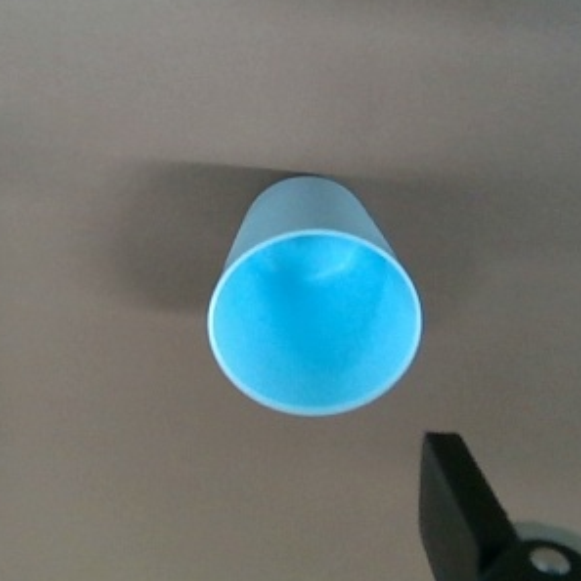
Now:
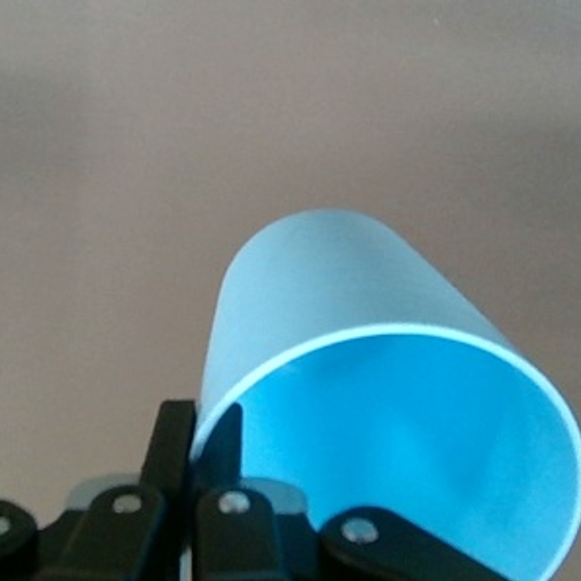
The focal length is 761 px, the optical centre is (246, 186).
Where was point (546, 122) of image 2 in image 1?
out of view
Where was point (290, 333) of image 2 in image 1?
moved
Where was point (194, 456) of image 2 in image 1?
on the gripper
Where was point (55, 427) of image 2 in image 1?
[271, 575]
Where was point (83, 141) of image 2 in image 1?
hidden
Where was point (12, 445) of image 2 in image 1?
out of view
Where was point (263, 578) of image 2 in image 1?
on the gripper
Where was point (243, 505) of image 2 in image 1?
on the gripper
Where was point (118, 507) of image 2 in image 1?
on the gripper
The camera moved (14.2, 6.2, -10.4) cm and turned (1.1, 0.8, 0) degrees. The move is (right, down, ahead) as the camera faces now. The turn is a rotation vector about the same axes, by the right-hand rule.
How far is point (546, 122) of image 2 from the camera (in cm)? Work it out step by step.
In image 1: out of view, so can't triangulate
Estimated depth ≈ 44.9 cm
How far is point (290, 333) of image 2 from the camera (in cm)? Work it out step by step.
In image 1: it moved, so can't triangulate
Estimated depth ≈ 13.8 cm
